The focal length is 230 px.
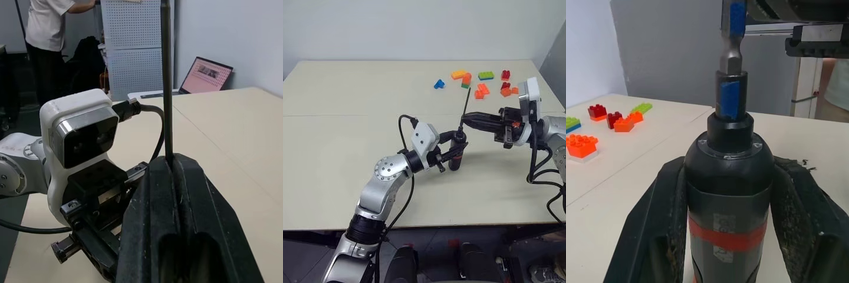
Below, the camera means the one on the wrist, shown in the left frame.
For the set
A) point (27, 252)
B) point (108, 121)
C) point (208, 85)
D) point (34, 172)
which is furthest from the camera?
point (208, 85)

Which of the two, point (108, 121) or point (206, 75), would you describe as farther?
point (206, 75)

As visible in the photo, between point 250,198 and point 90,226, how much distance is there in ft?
0.952

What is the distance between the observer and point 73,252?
0.525ft

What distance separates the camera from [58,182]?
16.6 centimetres

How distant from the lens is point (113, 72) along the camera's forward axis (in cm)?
131.7

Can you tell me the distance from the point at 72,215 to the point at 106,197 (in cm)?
2.4

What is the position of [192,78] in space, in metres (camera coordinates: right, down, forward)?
(0.245, -0.301, 1.108)

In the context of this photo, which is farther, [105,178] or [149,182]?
[105,178]

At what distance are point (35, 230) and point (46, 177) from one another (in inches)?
2.43

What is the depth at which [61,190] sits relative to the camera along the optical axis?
169 millimetres

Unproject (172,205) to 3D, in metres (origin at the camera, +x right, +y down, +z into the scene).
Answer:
(0.009, 0.018, 0.066)

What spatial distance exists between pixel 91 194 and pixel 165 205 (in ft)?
0.306

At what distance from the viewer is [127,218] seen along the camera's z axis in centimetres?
6.5

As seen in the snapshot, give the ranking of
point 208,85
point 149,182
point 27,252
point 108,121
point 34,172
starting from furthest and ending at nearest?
point 208,85 → point 27,252 → point 34,172 → point 108,121 → point 149,182

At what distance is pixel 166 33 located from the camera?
0.247 ft

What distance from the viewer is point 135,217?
64mm

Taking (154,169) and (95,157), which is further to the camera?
(95,157)

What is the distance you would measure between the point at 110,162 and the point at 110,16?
120.1 cm

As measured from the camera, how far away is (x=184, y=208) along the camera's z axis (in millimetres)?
66

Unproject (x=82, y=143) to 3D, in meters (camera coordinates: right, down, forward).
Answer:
(-0.036, 0.001, 0.146)

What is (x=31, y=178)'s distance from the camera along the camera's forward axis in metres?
0.226
